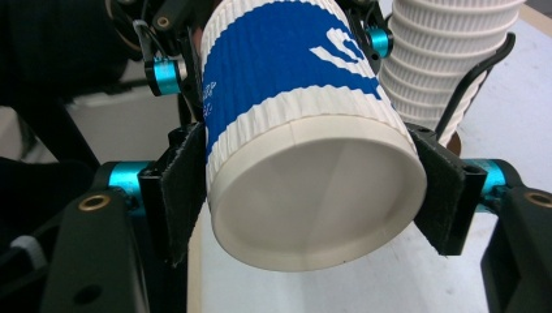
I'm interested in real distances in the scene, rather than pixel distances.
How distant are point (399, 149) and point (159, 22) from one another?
0.385 feet

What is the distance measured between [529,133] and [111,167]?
384 millimetres

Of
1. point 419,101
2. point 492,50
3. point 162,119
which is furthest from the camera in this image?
point 162,119

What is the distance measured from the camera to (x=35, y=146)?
1.247 m

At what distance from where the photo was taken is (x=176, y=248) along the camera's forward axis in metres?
0.081

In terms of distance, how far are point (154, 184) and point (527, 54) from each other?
1.667ft

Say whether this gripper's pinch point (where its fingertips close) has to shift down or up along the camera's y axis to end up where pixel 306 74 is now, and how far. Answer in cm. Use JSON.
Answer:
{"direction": "up", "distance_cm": 3.0}

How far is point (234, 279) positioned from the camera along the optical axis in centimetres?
23.4

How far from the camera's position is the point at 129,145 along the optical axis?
1.213 m

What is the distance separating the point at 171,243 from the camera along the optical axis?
0.259 feet

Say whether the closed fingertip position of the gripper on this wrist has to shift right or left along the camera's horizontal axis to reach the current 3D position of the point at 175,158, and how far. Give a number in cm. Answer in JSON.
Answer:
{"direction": "left", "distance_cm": 3.8}

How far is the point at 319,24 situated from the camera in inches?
3.55

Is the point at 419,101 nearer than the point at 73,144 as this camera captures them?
Yes

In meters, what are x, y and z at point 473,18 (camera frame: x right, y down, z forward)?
(0.118, -0.082, 0.167)

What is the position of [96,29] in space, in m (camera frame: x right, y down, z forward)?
(-0.167, -0.119, 0.263)

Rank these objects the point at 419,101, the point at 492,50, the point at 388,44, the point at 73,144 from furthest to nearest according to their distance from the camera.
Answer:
the point at 73,144 > the point at 419,101 > the point at 492,50 > the point at 388,44

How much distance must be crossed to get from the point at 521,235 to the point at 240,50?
86 mm

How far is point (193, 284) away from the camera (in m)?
0.235

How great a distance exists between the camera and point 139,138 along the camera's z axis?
1.232 meters

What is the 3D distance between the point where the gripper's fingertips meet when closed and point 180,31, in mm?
90

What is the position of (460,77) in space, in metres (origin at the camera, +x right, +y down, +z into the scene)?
(0.129, -0.055, 0.196)

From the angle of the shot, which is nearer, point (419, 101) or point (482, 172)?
point (482, 172)

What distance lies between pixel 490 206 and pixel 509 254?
18 millimetres

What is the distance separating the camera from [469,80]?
0.183 metres

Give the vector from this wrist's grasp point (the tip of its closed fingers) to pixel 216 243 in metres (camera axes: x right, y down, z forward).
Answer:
(-0.062, 0.070, 0.143)

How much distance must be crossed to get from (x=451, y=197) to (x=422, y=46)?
0.153 m
